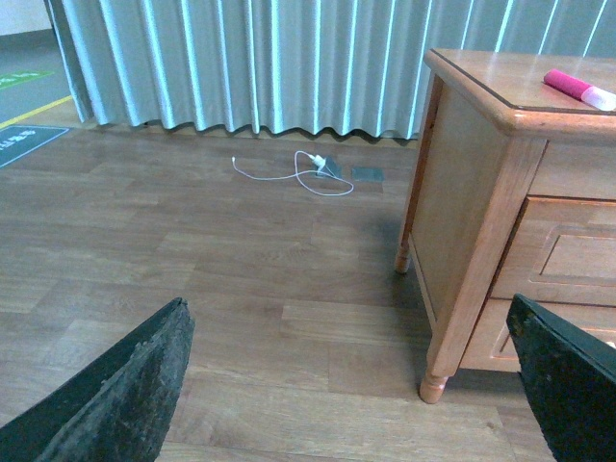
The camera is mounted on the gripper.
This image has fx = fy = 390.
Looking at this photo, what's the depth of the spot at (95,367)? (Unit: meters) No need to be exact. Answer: 0.07m, roughly.
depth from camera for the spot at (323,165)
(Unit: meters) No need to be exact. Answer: Roughly 1.55m.
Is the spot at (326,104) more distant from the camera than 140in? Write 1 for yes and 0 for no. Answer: 0
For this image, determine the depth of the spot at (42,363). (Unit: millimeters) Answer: Its depth is about 730mm.
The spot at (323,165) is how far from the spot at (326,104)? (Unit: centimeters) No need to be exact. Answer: It's about 36cm.
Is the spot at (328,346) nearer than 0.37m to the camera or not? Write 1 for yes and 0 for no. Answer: 0
